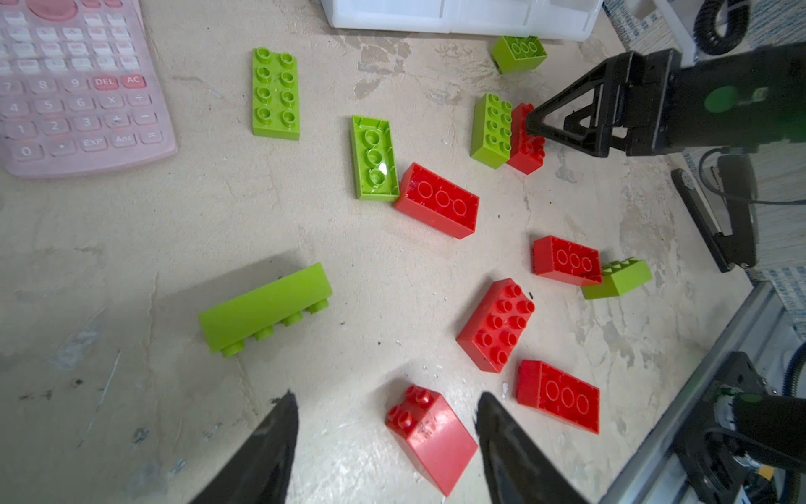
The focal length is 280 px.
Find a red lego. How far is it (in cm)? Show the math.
Pixel: (432, 200)
Edge pixels: (428, 224), (449, 182)
Apparent span = sqrt((449 - 428)^2 + (224 - 182)^2) = 47 px
Real span: about 3.7 cm
Distance = focal length * real span / apparent span = 280 * 3.7 / 47 = 22.0 cm
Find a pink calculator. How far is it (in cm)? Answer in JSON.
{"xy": [85, 119], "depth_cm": 15.4}
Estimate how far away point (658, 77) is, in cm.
19.8
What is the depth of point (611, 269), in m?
0.271
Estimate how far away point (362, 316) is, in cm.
19.6
